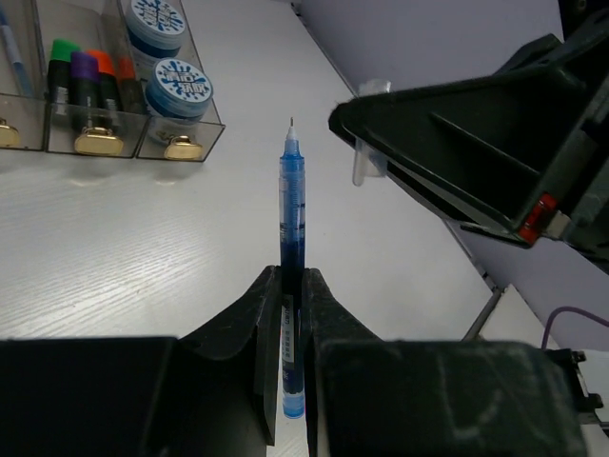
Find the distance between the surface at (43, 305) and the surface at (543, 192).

The surface at (43, 305) and the surface at (543, 192) sit about 339 mm from each other.

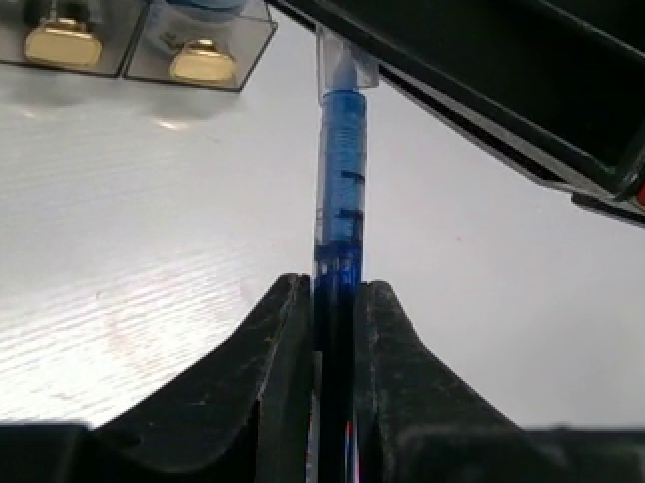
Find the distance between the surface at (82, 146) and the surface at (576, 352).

The surface at (82, 146) and the surface at (576, 352) sit about 345 mm from each other.

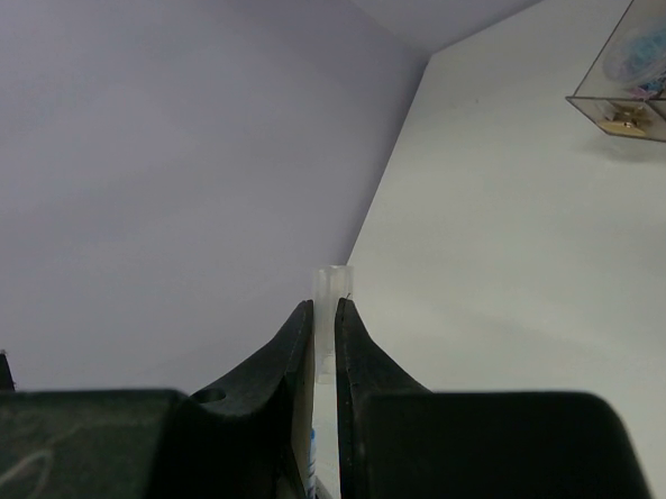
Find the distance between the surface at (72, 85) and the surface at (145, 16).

The surface at (72, 85) and the surface at (145, 16) sit about 141 mm from each other.

